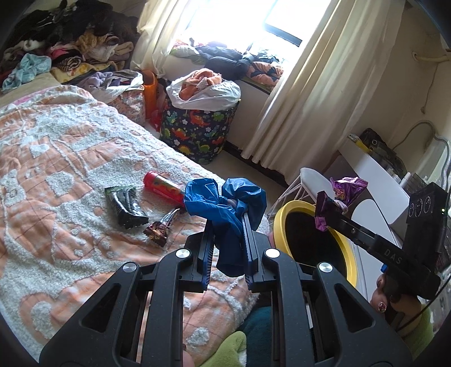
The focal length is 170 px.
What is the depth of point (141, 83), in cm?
111.9
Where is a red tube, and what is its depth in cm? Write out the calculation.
Location: (162, 186)
Edge pixels: (161, 197), (169, 181)
Apparent span = sqrt((169 - 161)**2 + (197 - 181)**2) = 18 px
Actual span ~ 2.9 cm
Depth = focal length * actual span / apparent span = 170 * 2.9 / 18 = 27.4 cm
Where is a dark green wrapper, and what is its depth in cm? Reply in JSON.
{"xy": [125, 205], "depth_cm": 20.8}
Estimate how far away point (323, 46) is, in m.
0.810
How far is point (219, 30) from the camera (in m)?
1.389
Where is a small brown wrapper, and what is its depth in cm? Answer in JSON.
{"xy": [161, 229], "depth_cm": 21.6}
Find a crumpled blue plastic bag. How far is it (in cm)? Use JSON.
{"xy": [225, 206], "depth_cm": 10.7}
